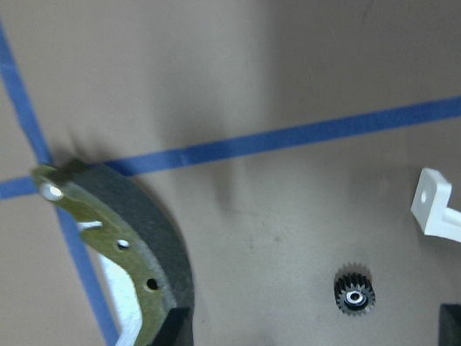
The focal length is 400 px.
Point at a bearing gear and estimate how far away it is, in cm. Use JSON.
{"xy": [354, 292], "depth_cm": 22.2}
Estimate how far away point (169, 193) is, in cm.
21.3
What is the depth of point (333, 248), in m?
0.222
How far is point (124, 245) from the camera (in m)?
0.207
